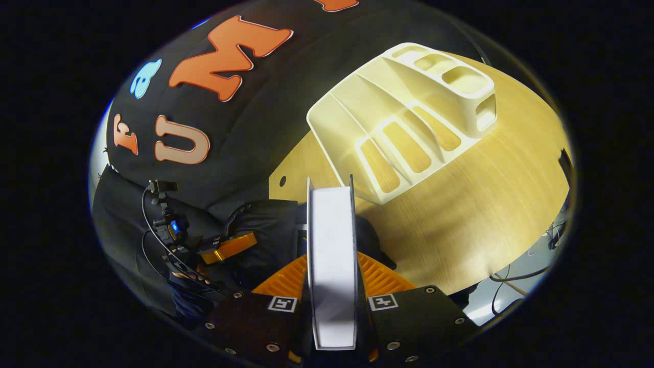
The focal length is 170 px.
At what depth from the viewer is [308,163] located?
1.991 ft

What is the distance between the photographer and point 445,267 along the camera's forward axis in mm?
200

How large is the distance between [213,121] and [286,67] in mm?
340

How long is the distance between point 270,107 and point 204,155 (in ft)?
1.282

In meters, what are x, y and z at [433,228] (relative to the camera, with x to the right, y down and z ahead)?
(0.189, 0.081, 0.244)

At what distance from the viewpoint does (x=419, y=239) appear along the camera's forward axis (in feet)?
0.845

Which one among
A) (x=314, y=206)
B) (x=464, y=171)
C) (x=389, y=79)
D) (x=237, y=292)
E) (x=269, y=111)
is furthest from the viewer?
(x=269, y=111)

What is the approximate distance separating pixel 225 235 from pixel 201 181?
69.9 centimetres

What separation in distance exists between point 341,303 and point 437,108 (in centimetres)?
41.6

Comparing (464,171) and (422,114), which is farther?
(422,114)

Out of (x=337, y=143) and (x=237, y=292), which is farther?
(x=337, y=143)

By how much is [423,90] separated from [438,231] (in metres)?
0.327

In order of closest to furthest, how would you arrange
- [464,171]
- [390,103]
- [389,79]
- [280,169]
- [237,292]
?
1. [237,292]
2. [464,171]
3. [389,79]
4. [390,103]
5. [280,169]

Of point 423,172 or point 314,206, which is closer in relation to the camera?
point 314,206

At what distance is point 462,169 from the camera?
223 millimetres

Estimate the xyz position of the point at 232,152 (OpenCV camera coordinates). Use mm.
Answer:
(-425, -182, 626)

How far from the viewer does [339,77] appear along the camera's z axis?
45.3 centimetres

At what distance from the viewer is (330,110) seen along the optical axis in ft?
1.116

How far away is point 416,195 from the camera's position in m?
0.288

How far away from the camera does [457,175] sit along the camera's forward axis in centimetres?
23.0

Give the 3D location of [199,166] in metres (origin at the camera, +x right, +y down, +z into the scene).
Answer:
(-0.628, -0.123, 0.608)

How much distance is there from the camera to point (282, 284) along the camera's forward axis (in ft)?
0.292

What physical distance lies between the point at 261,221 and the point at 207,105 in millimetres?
503
